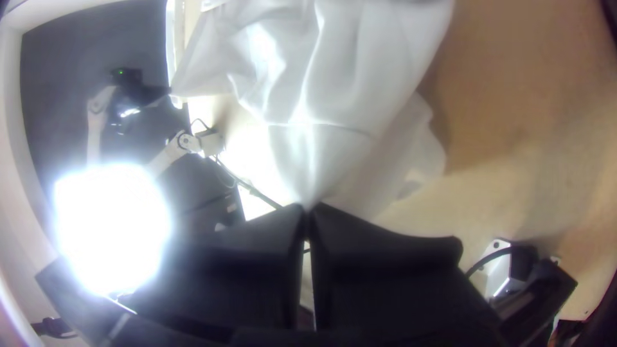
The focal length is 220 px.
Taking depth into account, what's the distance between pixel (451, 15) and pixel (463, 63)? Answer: Around 4.6 centimetres
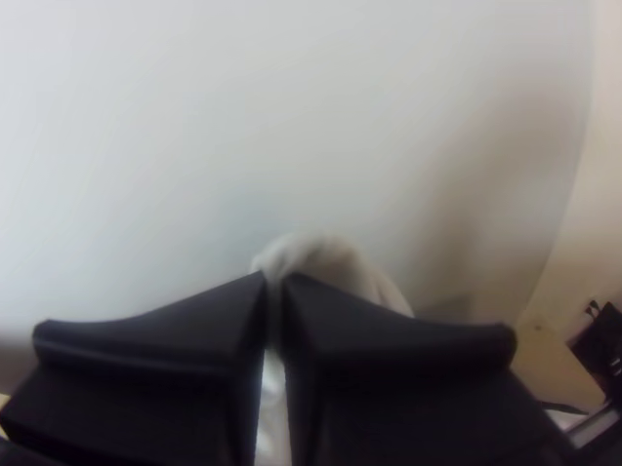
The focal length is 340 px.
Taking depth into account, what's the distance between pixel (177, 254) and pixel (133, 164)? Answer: Around 12.7 centimetres
